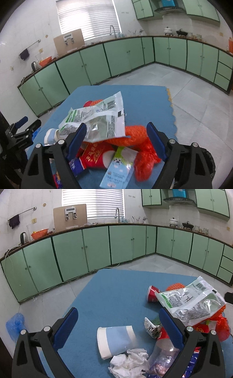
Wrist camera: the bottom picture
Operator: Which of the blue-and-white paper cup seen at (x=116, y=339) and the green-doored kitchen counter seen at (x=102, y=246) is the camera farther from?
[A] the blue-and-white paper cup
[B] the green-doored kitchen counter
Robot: B
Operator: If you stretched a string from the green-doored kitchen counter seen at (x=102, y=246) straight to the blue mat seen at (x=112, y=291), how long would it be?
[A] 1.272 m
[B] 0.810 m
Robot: A
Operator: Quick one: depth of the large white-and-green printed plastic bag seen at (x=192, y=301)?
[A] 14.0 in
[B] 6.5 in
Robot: B
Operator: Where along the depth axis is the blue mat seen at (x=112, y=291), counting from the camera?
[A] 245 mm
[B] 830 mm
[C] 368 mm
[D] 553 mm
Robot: C
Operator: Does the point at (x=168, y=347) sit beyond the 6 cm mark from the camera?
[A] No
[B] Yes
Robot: B
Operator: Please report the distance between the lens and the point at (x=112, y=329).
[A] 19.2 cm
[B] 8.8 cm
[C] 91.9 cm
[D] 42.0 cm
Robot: A
